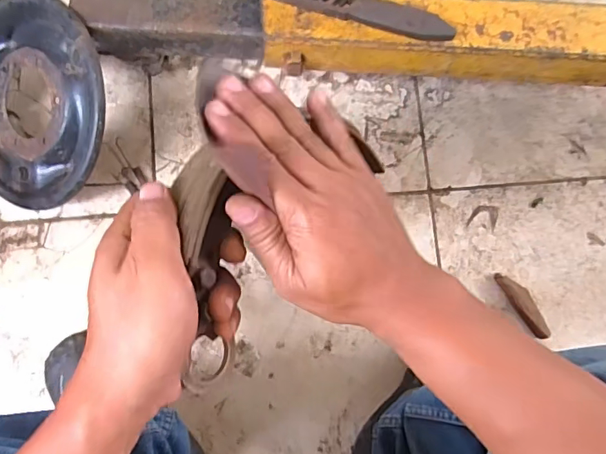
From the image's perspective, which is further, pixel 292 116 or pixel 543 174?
pixel 543 174

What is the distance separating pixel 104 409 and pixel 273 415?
0.48m

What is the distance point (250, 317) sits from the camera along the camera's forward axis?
679 mm

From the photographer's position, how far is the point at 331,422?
2.198 feet

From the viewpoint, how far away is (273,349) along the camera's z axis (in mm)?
676

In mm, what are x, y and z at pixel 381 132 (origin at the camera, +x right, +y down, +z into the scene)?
(116, -140, 731)

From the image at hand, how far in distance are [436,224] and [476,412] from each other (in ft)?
1.57

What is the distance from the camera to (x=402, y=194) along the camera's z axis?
727mm

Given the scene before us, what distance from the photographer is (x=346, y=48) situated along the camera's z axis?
57.8 cm

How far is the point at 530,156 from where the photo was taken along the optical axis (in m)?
0.74

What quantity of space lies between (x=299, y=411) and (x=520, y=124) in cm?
52.6

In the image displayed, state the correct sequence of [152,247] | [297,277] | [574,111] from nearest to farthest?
[152,247]
[297,277]
[574,111]

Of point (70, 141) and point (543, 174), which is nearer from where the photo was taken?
point (70, 141)

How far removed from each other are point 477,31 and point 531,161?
9.58 inches

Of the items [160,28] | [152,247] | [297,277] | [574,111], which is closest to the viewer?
[152,247]

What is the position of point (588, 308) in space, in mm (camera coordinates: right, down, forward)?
(405, 116, 717)

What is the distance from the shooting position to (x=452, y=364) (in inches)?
10.49

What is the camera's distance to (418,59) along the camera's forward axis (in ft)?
1.94

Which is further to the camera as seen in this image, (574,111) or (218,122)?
(574,111)

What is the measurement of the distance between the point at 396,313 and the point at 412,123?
51.9 cm

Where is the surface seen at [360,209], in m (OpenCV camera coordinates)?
(0.031, -0.010, 0.271)

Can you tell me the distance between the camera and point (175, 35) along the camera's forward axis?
56.6 centimetres

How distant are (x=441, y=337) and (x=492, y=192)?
52.0 cm
